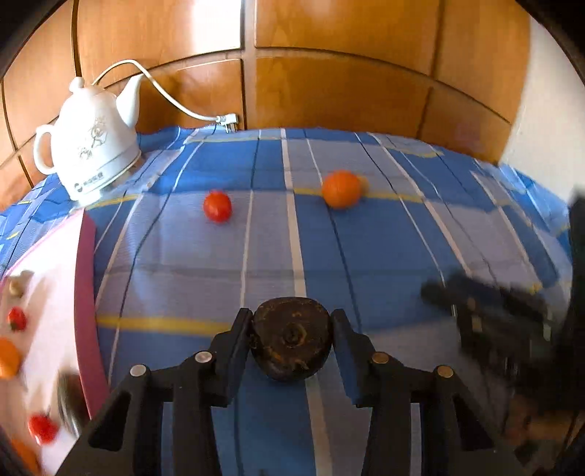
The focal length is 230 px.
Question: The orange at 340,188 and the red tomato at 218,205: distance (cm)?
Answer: Close to 11.2 cm.

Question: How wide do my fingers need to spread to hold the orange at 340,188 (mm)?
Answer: The orange at 340,188: about 40 mm.

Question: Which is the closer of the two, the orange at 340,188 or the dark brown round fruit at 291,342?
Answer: The dark brown round fruit is in front.

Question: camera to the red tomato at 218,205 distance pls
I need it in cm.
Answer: It's 18.4 cm away.

